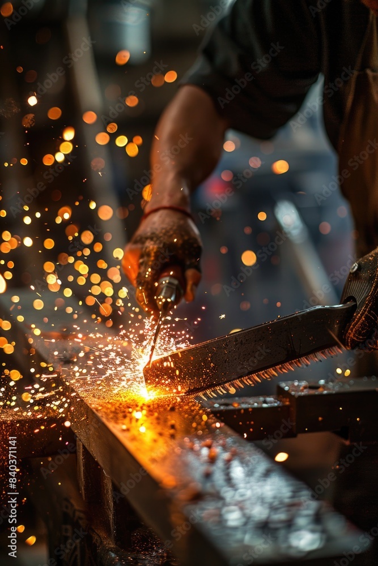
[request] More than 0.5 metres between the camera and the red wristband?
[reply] yes
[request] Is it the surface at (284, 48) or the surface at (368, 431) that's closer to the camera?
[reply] the surface at (368, 431)
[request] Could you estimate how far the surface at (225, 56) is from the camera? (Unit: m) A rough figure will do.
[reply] 1.28 metres
